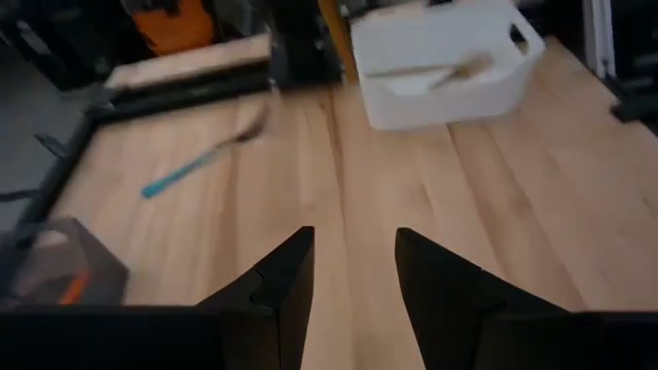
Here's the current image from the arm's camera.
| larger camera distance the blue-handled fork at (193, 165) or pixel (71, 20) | Pixel (71, 20) |
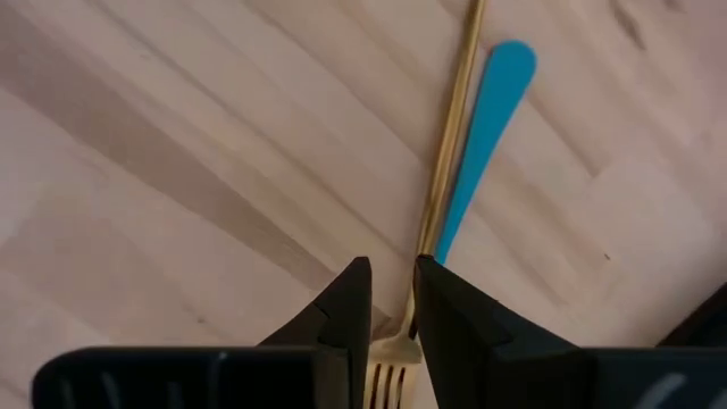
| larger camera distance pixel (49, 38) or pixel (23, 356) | Pixel (23, 356) |
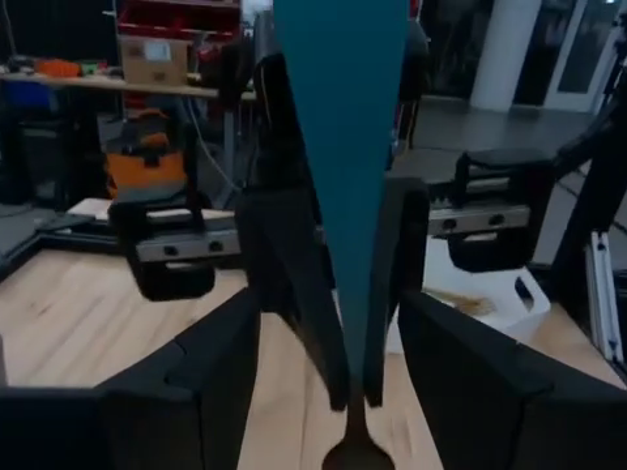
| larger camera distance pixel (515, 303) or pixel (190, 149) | Pixel (190, 149) |
